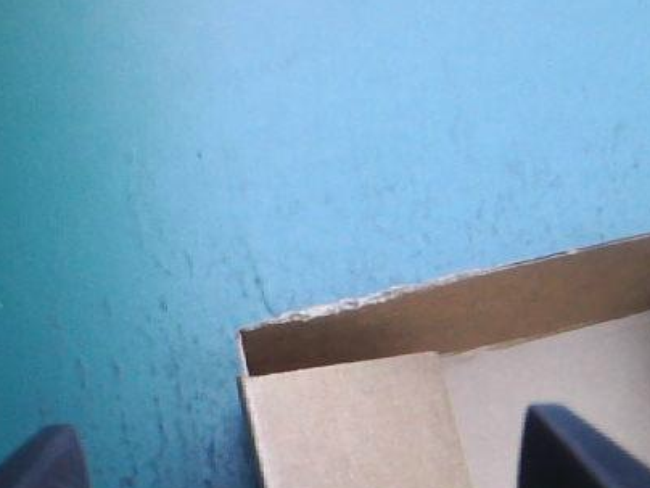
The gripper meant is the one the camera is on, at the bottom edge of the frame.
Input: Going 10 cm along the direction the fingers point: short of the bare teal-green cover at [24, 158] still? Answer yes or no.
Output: yes
